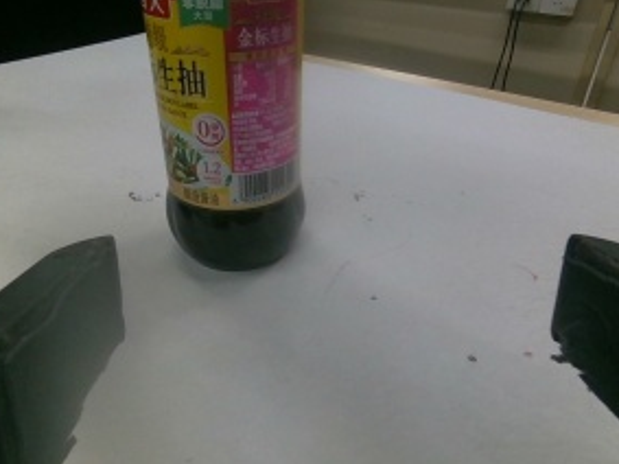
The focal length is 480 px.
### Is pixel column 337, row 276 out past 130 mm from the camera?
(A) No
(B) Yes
(B)

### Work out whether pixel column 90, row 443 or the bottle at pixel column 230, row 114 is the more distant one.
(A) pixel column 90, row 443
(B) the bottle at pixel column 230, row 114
(B)

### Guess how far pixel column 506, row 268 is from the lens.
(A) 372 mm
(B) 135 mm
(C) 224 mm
(C)

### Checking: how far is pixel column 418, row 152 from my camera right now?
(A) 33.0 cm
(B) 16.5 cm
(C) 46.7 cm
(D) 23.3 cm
(A)

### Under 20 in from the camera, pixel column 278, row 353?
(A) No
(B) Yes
(B)

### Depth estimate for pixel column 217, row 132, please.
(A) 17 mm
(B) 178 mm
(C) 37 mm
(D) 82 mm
(B)

